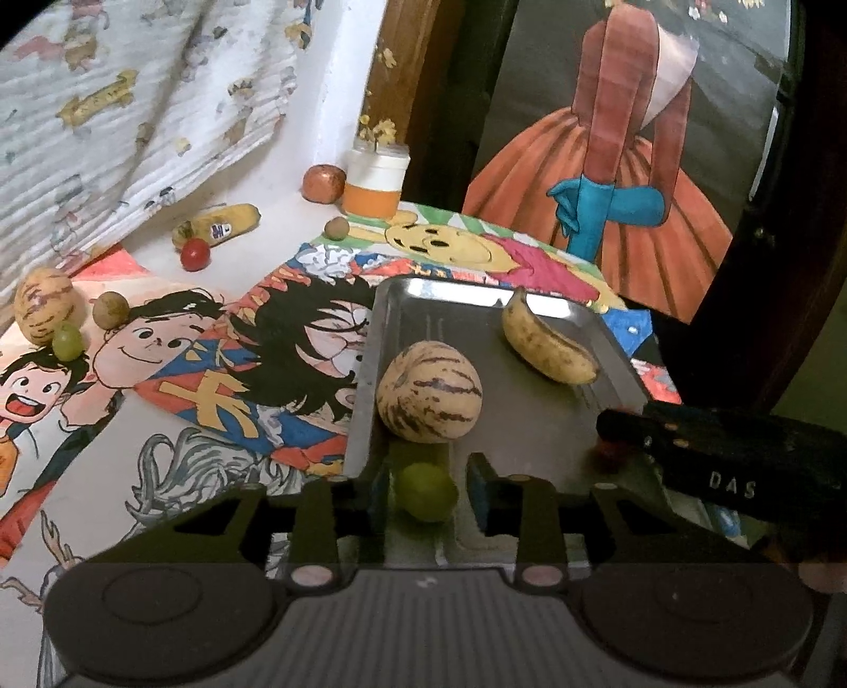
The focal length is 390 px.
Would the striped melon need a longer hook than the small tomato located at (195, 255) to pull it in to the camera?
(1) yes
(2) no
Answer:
2
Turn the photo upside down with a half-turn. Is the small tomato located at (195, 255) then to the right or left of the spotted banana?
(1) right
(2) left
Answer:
1
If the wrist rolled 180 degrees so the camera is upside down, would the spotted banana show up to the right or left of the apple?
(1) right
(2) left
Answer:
2
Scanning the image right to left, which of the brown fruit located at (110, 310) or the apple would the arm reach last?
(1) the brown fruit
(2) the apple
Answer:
1
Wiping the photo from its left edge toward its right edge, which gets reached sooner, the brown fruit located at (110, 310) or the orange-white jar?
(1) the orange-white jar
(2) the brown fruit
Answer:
2
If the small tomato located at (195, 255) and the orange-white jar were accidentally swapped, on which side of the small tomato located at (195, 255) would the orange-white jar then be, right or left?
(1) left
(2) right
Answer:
1
